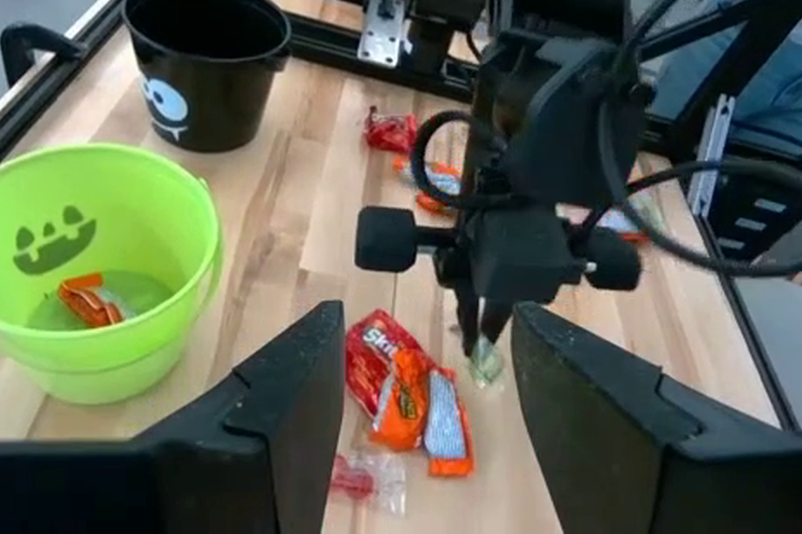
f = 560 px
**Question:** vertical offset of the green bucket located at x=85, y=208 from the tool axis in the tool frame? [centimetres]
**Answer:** Go 7 cm down.

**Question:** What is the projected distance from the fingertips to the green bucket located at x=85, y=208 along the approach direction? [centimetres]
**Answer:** Approximately 28 cm.

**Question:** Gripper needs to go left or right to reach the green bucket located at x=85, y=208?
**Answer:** That's left.

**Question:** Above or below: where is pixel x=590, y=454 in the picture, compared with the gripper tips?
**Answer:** Pixel x=590, y=454 appears below the gripper tips in the picture.

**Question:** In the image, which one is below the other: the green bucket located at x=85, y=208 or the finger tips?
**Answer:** The finger tips appear below the green bucket located at x=85, y=208 in the image.

